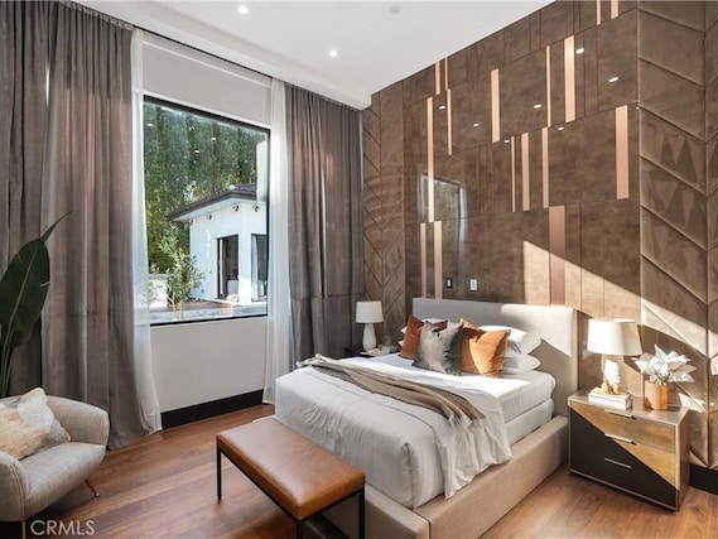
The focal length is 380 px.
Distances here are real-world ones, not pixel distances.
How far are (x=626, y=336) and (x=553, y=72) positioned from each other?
2235 millimetres

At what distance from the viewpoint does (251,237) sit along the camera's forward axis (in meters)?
4.30

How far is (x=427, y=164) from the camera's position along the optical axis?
4271 mm

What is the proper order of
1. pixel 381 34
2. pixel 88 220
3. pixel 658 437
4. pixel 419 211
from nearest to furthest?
pixel 658 437
pixel 88 220
pixel 381 34
pixel 419 211

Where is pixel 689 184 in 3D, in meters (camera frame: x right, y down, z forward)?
(2.22, -0.57, 2.66)

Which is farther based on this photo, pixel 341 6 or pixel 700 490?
pixel 341 6

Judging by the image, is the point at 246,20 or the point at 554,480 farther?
the point at 246,20

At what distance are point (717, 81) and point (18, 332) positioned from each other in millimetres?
4870

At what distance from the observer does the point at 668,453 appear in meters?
2.36

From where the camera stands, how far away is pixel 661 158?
277cm

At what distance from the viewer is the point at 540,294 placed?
134 inches

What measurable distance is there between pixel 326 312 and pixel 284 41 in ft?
9.49

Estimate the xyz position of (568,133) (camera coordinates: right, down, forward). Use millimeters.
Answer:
(1730, -1130, 3221)

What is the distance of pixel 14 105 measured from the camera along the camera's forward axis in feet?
8.47

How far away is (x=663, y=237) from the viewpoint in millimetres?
2771

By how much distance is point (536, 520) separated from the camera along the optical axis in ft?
7.39

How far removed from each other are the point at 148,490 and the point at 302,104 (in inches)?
156

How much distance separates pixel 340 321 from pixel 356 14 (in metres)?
3.20

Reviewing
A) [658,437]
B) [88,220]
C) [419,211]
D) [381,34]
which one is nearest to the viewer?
[658,437]

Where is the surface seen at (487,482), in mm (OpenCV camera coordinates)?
(703, 1173, 2115)

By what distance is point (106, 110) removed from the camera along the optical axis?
301 cm

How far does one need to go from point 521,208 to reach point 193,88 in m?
3.32
